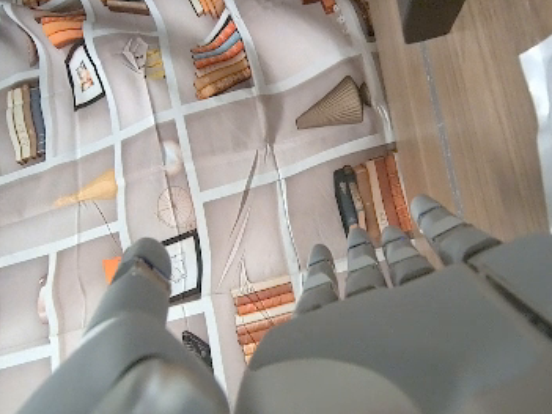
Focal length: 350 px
- Where along the depth axis is point x=18, y=367, counting from the camera?
- About 67.9 cm
- From where this photo was taken, how far away is point x=27, y=262?
- About 71.0 cm
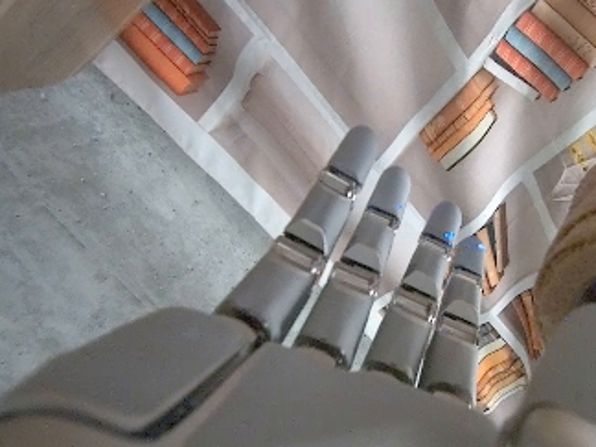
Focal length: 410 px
- Where along the depth axis is point x=528, y=330, counting from the camera?
- About 60.5 cm
- From where this photo was taken, how far away is point x=177, y=234?
- About 64.0 cm
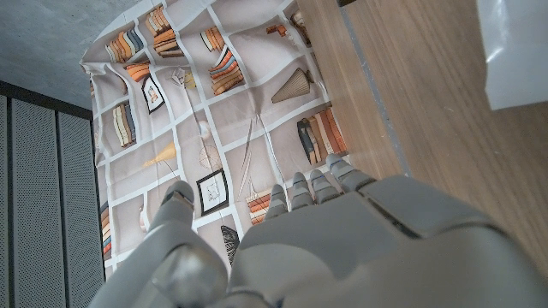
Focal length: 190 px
- Where along the depth axis is point x=314, y=59, counting from the camera?
- About 56.3 cm
- From where this photo was taken, how far away is point x=210, y=182?
- About 60.1 cm
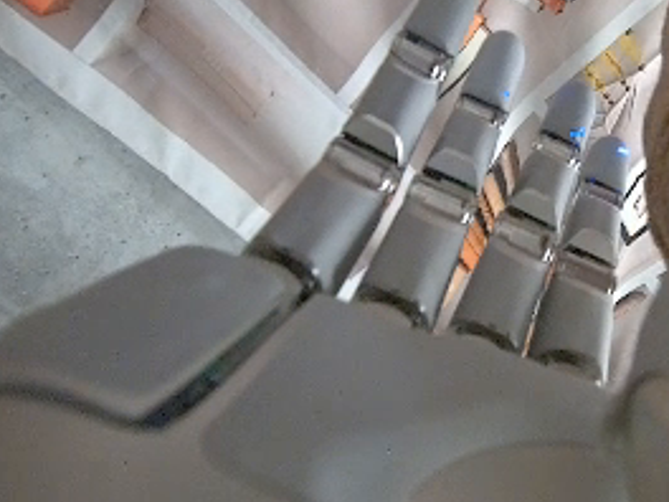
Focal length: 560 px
- Where along the depth axis is point x=252, y=117, counting from the camera?
- About 64.6 cm
- From where this photo was taken, how far away is point x=406, y=57?
- About 13.3 cm
